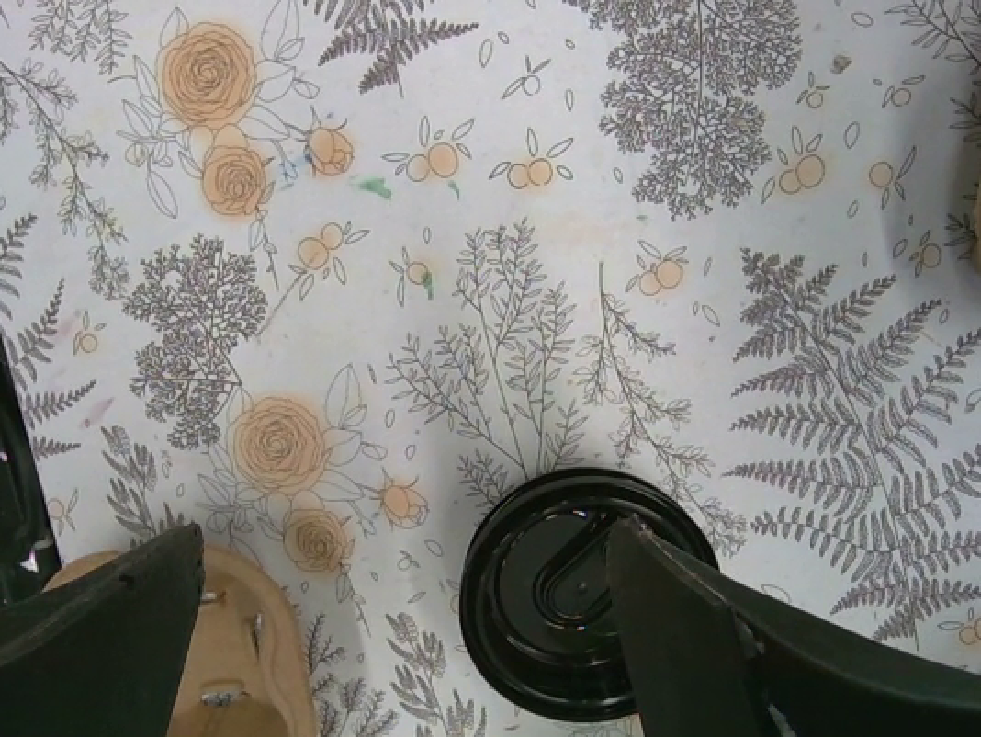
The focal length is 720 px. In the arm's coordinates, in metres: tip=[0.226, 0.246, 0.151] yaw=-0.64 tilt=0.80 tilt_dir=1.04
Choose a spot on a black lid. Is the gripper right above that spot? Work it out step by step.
Black lid: pixel (535, 592)
Where the gripper would land: (450, 469)
Gap right in the image ≈ 0.032 m
Gap up in the image ≈ -0.043 m
Image right, in the arm's axes = (cos(yaw), sin(yaw)) = (cos(-0.64), sin(-0.64)) = (0.802, -0.597)
Image up, in the arm's axes = (-sin(yaw), cos(yaw)) = (0.597, 0.802)
Move = gap right × image right + gap up × image up = 0.032 × (0.802, -0.597) + (-0.043) × (0.597, 0.802) = (0.000, -0.054) m
Goal = tip + move = (0.226, 0.246) + (0.000, -0.054) = (0.226, 0.192) m
Distance to move = √(0.000² + (-0.054)²) = 0.054 m
Lined up (within 0.02 m)? 0.054 ≥ 0.02, so no
